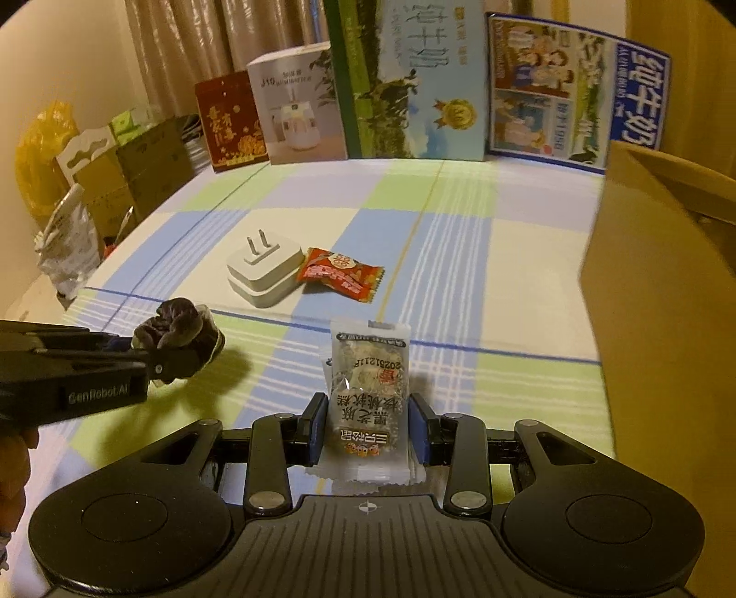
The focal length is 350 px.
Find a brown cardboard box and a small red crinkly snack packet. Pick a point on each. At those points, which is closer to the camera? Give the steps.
Brown cardboard box: pixel (658, 281), depth ≈ 12.6 cm
Small red crinkly snack packet: pixel (348, 277), depth ≈ 27.7 cm
Depths: 12.6 < 27.7
Answer: brown cardboard box
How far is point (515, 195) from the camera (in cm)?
36.7
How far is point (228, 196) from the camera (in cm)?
45.8
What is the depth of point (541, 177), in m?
0.40
